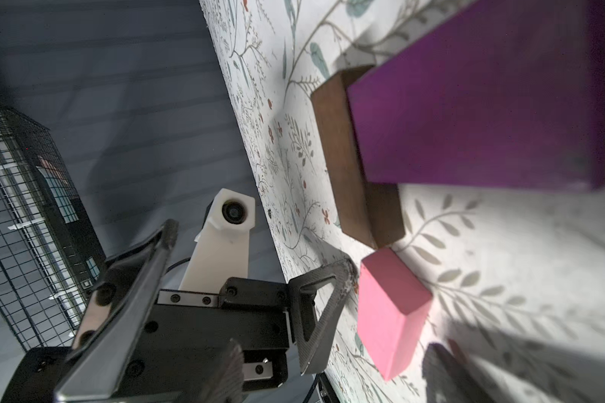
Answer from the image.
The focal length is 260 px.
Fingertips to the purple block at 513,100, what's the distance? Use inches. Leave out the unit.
3.6
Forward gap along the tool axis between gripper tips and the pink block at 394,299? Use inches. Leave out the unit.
0.3
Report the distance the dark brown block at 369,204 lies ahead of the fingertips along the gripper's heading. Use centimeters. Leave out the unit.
2.1
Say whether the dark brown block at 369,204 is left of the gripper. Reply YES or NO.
NO
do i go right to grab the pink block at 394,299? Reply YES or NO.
YES
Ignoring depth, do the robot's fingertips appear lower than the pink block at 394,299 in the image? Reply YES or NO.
YES
